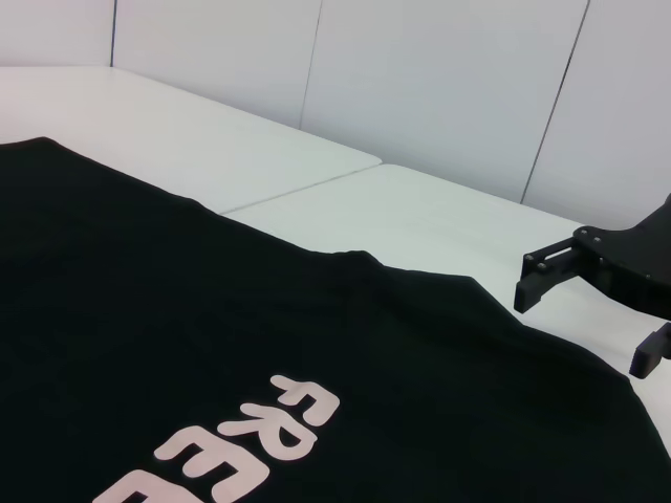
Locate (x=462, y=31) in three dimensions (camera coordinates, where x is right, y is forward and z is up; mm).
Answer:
(170, 815, 282)

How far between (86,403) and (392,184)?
1.772 feet

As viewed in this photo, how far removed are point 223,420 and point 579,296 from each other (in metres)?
0.384

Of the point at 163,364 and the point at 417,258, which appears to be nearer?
the point at 163,364

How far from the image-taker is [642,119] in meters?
0.757

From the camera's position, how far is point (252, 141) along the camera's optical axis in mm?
849

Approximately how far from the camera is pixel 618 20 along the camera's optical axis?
0.736 metres

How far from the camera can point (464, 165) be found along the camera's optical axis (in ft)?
2.843

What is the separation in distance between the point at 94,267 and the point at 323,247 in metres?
0.201

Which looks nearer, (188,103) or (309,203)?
(309,203)

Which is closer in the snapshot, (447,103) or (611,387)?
(611,387)

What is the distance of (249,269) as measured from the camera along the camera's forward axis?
49.5 cm

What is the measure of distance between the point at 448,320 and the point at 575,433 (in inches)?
4.84

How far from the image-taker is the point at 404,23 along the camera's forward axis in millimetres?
844

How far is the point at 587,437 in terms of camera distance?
0.377 metres

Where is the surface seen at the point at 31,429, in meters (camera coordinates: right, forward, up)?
(-0.139, 0.303, -0.082)

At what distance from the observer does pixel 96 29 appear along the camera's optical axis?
39.84 inches

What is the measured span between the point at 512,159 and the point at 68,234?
56.8 centimetres

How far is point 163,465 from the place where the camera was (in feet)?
0.975

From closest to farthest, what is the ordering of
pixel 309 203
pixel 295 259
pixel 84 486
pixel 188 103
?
1. pixel 84 486
2. pixel 295 259
3. pixel 309 203
4. pixel 188 103

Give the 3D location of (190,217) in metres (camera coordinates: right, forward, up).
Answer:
(-0.122, 0.565, 0.033)

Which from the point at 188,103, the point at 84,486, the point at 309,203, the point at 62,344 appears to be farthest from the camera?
the point at 188,103

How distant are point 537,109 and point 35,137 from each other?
23.08 inches
